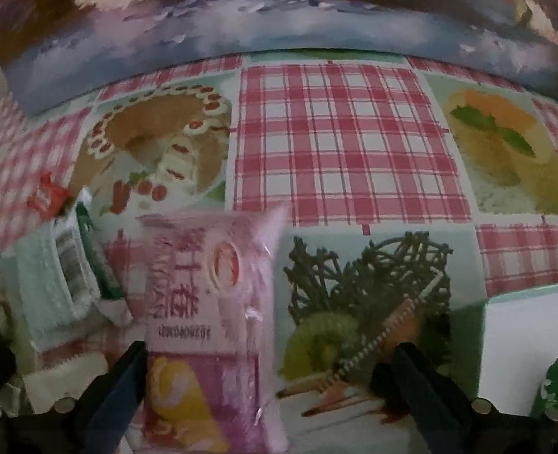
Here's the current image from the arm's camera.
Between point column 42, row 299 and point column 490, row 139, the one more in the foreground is point column 42, row 299.
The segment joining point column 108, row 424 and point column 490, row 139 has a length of 238 mm.
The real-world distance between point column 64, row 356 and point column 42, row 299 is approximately 38 mm.
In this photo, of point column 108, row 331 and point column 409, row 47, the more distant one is point column 409, row 47.
